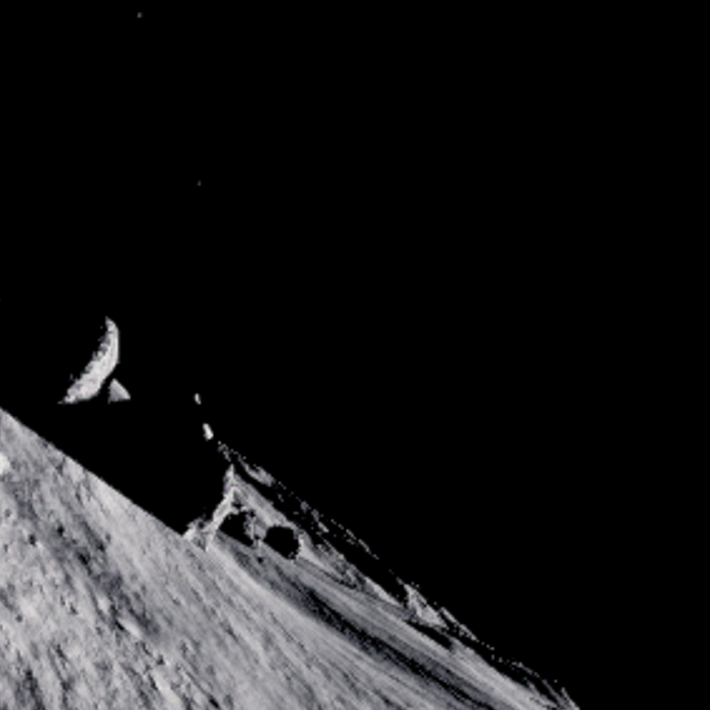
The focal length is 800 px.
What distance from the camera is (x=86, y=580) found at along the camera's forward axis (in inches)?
1035

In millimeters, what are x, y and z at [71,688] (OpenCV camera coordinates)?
(-6792, 8075, 17588)

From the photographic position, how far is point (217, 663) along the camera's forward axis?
29262 millimetres

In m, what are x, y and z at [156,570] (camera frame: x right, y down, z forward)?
(-9.13, 10.06, 34.98)

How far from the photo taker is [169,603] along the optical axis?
31.9 metres

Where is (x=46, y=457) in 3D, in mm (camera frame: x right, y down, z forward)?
(-14644, 4979, 35946)

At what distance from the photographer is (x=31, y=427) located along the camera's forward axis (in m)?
38.1

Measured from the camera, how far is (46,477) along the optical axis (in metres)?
33.3

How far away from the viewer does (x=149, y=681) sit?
22.3m

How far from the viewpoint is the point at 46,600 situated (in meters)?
21.5

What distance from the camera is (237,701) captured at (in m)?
27.0

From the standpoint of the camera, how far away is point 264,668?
3388 centimetres
